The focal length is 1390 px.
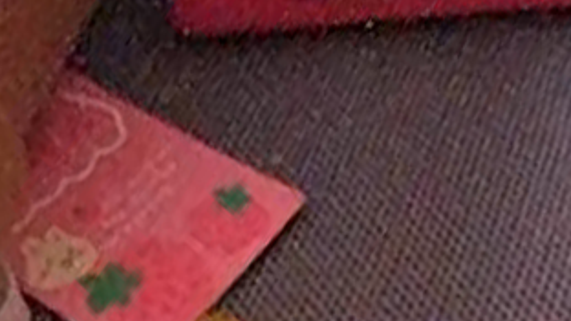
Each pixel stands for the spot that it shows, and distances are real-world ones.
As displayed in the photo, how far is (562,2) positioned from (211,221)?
125 mm

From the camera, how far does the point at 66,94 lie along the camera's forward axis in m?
0.424

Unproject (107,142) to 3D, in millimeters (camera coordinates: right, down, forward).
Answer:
(-53, -5, 411)

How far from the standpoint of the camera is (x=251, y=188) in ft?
1.287

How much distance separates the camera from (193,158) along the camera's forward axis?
0.402 m

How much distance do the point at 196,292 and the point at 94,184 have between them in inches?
1.98

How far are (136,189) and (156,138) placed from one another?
19 millimetres

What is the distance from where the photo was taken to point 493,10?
41.2 cm

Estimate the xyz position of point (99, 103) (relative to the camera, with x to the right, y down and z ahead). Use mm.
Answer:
(-56, -17, 421)

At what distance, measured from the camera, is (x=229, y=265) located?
0.377 m

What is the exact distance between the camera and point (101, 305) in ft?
1.230

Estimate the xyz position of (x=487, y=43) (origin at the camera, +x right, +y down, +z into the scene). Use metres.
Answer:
(0.061, -0.036, 0.418)

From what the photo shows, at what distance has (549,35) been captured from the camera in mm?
417

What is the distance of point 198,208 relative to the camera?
1.287ft

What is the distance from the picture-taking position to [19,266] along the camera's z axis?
380 mm

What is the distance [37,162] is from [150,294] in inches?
2.35
